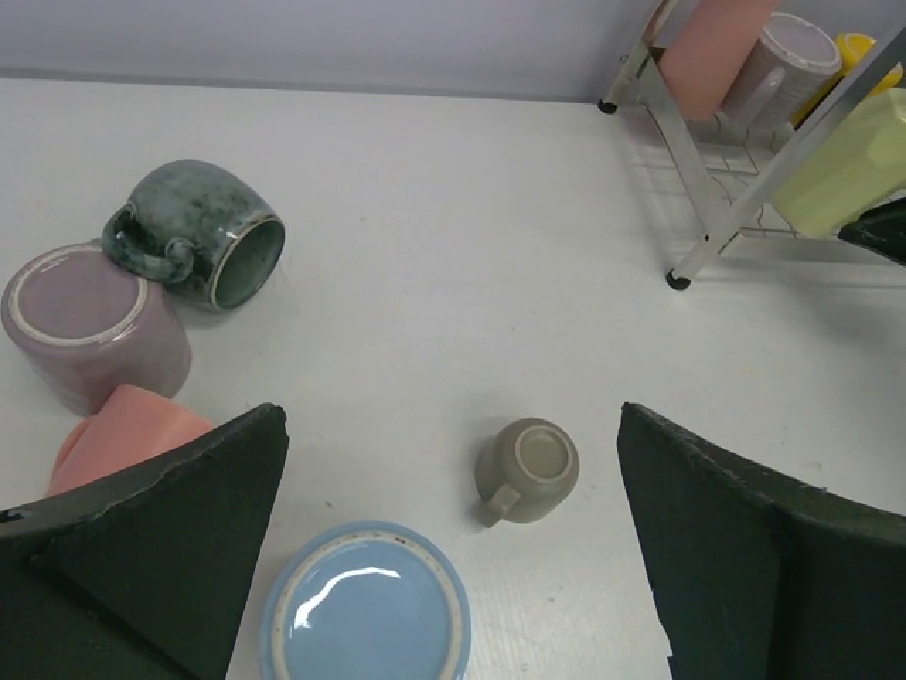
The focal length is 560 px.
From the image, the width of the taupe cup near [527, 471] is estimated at 7.1 cm.
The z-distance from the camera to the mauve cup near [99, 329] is 30.9 cm.
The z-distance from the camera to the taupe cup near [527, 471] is 35.7 cm.
